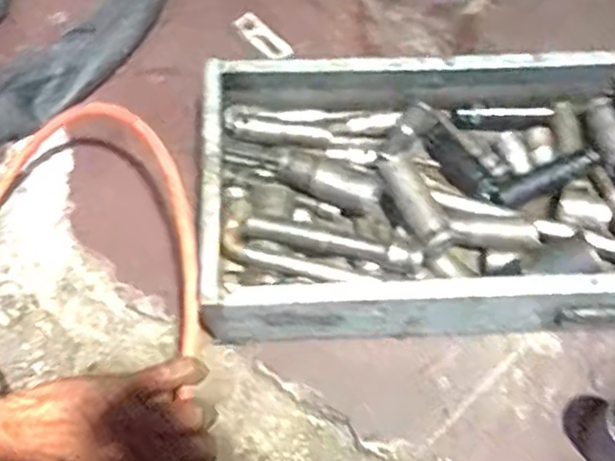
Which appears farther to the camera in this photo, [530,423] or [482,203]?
[482,203]

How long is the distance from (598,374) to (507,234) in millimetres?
121

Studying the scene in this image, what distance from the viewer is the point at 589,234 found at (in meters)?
0.521

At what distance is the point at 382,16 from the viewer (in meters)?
0.665

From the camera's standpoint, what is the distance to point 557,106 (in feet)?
1.861

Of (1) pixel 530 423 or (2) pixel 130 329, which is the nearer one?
(1) pixel 530 423

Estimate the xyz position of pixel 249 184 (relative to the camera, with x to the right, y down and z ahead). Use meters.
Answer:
(-0.044, -0.035, 0.558)

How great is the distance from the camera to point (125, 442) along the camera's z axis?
0.397 metres

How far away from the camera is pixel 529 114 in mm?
570

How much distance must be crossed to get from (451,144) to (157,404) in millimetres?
311

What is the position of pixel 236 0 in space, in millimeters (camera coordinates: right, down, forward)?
(-64, -208, 663)

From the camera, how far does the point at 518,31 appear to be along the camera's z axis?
25.66 inches

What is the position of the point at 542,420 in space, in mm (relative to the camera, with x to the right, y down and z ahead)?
(167, 135, 486)

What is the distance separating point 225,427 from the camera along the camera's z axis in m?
0.512

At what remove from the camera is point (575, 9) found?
66.2cm

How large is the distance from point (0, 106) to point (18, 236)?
4.15 inches

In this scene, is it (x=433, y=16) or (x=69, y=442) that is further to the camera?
(x=433, y=16)

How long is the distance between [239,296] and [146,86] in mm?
265

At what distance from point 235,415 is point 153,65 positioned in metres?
0.322

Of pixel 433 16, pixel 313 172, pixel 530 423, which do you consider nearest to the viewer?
pixel 530 423

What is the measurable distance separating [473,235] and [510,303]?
0.069m

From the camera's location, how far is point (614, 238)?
1.701ft

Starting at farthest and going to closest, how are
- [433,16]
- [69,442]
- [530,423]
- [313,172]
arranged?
1. [433,16]
2. [313,172]
3. [530,423]
4. [69,442]
